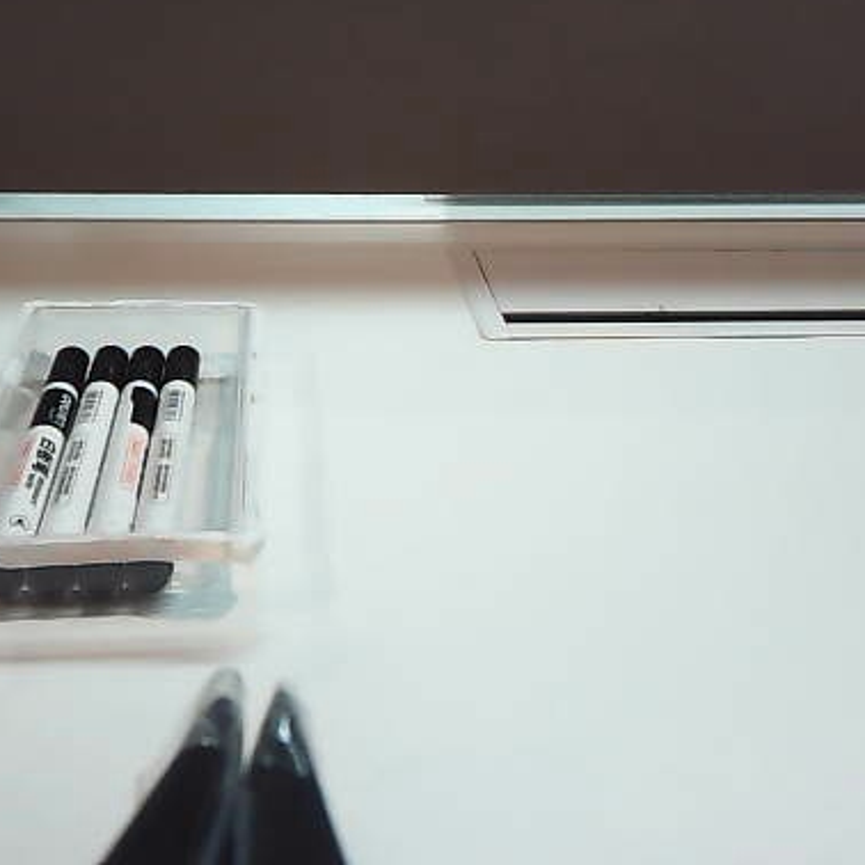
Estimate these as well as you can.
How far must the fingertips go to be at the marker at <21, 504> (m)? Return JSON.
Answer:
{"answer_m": 0.277}
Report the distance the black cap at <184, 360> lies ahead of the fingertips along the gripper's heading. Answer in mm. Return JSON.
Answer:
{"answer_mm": 316}
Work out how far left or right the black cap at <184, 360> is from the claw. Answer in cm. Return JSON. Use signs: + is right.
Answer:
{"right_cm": -6.5}
